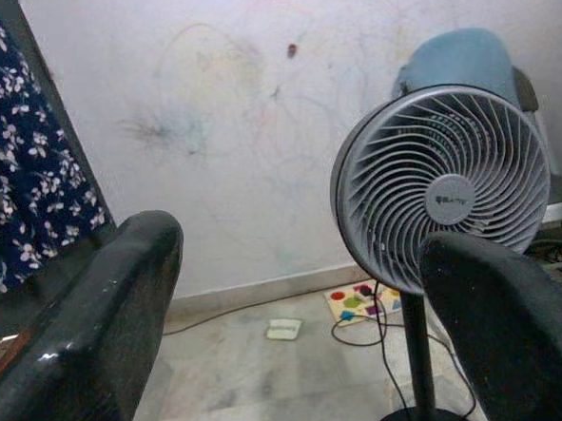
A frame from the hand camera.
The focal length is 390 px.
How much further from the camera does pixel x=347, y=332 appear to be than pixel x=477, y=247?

110.3 cm

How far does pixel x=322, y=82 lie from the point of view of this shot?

117.9 cm

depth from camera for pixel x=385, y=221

46.6 cm

